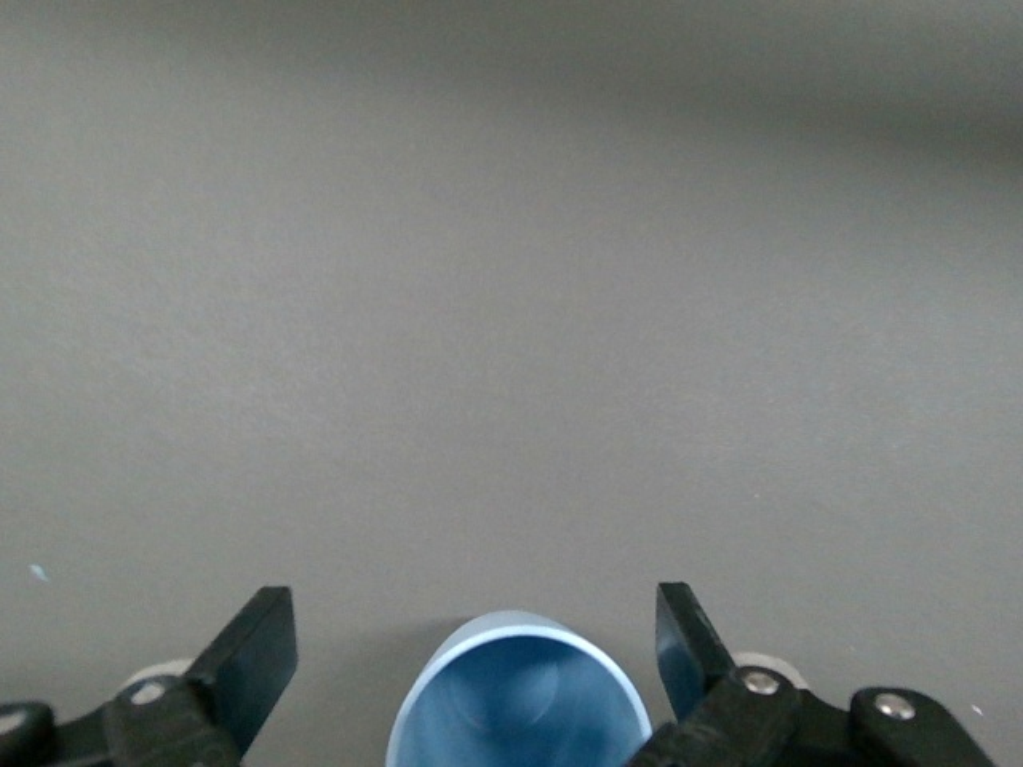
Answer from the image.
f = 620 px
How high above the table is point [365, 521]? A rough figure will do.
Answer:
0 inches
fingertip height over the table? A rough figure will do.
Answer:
5 inches
